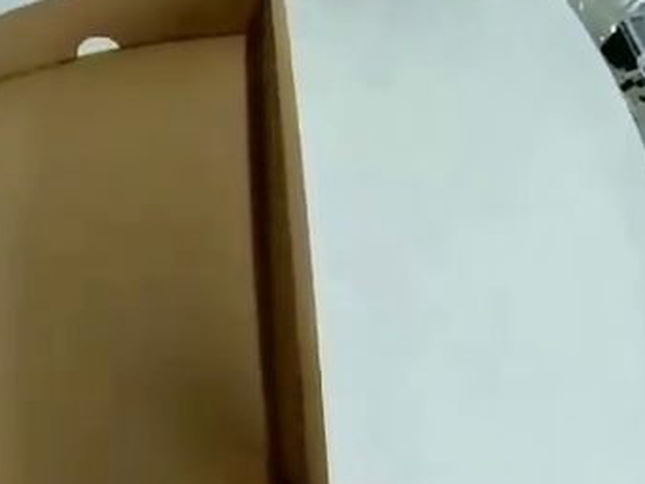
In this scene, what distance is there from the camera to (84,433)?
0.404ft

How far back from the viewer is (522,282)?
22.8 cm

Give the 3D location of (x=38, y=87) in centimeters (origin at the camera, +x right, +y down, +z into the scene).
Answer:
(-15.7, -9.9, 17.6)

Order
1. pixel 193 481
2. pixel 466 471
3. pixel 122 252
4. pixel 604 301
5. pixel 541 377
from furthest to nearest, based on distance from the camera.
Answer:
pixel 604 301 > pixel 541 377 > pixel 466 471 > pixel 122 252 > pixel 193 481

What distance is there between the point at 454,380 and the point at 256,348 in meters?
0.115

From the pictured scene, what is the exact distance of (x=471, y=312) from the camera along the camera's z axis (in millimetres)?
211

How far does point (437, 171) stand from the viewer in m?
0.237

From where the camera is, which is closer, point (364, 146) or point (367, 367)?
point (367, 367)

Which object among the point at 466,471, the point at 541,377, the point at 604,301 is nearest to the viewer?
the point at 466,471

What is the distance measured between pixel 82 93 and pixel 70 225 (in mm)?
80

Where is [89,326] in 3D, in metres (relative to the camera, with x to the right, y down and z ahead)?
(-0.093, 0.031, 0.138)

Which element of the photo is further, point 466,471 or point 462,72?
point 462,72

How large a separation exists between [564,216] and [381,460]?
8.59 inches

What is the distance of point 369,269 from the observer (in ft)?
0.667

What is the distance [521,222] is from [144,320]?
0.754ft

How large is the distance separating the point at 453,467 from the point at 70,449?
18.7 cm

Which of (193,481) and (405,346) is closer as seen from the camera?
(193,481)

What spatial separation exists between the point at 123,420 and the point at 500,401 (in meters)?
0.194

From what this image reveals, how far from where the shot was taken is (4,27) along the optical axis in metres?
0.150

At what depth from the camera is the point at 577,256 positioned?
25.2 centimetres

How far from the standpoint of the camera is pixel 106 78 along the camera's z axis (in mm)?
180

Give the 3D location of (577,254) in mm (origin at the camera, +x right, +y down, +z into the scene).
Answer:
(189, 0, 253)

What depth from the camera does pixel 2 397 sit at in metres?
0.122
